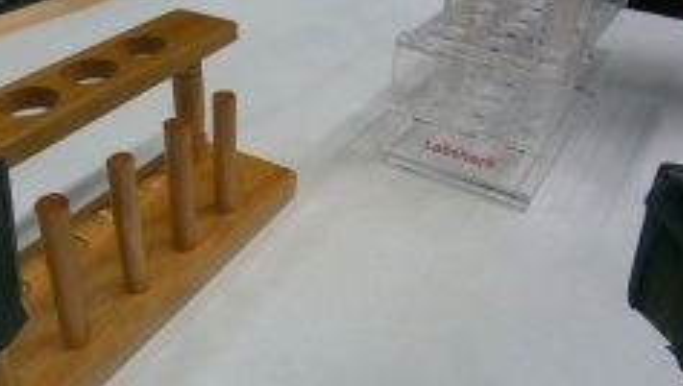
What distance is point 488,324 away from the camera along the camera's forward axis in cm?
25.5

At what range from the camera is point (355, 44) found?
0.48 meters

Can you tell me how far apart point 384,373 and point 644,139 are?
0.800 ft

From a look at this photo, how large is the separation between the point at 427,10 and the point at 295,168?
283mm

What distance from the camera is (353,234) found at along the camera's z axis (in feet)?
0.96

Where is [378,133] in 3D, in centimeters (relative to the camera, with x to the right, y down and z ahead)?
(2.1, -3.5, 37.3)

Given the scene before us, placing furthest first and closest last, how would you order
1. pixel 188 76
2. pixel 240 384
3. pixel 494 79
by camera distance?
pixel 494 79, pixel 188 76, pixel 240 384

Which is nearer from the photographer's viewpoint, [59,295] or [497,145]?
[59,295]

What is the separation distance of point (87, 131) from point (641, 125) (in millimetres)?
333

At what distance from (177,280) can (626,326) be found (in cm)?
17.5

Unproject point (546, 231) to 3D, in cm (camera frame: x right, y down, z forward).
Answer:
(9.4, 1.8, 30.8)

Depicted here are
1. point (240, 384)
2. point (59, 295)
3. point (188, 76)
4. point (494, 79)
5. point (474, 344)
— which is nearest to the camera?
point (59, 295)

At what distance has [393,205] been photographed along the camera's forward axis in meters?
0.32

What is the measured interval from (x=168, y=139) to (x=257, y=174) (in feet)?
0.28

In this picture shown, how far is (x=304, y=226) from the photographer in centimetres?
29.7

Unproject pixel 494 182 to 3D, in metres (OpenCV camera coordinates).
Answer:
(0.075, -0.006, 0.326)

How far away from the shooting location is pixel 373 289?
265 millimetres

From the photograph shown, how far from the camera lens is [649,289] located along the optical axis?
3.62 inches

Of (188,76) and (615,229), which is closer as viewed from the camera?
(188,76)

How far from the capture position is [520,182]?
0.33 metres

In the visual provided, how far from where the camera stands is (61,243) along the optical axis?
18.3 centimetres

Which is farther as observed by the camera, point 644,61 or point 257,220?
point 644,61

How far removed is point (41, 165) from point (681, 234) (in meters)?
0.31
